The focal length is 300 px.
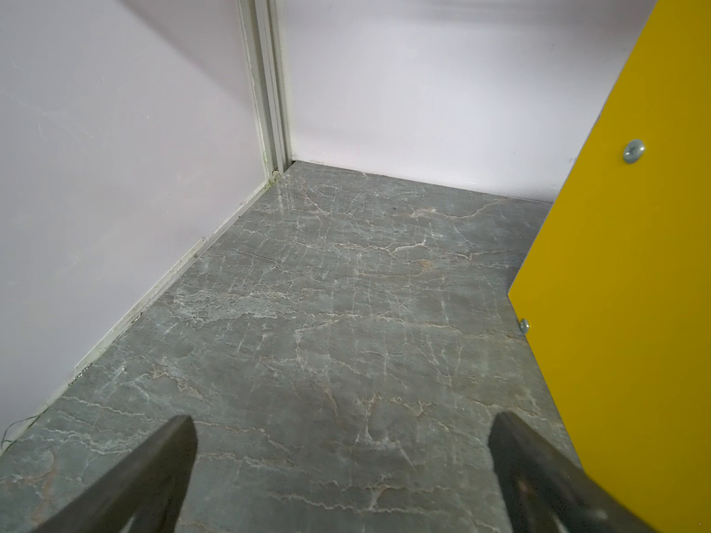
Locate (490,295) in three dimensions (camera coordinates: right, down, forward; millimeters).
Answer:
(121, 24, 279)

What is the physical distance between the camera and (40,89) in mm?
193

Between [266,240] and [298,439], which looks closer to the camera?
[298,439]

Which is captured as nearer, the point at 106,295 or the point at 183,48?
the point at 106,295

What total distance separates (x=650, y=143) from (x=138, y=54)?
36.5cm

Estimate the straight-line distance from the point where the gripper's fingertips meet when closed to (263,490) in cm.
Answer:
11.3

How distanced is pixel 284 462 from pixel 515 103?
1.381 ft

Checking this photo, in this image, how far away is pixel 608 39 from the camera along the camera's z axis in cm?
31.9

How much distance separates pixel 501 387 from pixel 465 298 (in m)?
0.08

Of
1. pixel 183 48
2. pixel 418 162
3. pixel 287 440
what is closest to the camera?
pixel 287 440

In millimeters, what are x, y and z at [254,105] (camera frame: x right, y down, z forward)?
(-140, -210, 404)

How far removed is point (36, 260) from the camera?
0.688 ft

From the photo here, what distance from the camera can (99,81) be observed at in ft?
0.74

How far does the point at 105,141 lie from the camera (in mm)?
238

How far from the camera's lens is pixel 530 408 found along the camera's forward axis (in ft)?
0.69

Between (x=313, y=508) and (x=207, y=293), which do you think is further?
(x=207, y=293)

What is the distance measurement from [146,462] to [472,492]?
0.565ft

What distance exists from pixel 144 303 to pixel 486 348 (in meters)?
0.32

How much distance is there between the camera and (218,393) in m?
0.21

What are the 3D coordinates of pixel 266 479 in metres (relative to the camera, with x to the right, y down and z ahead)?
(-0.052, 0.116, 0.173)

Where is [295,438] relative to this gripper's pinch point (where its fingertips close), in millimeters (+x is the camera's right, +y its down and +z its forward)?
(-32, 52, 95)

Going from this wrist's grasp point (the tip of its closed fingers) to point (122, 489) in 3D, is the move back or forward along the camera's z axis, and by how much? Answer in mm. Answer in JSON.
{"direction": "back", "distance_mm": 31}

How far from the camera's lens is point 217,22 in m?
0.32

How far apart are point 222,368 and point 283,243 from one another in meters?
0.14

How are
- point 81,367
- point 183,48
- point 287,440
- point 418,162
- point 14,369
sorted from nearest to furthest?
point 287,440
point 14,369
point 81,367
point 183,48
point 418,162

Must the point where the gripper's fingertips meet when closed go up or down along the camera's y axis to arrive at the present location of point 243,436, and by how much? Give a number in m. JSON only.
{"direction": "down", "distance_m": 0.052}

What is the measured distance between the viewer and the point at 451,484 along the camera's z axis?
177 mm
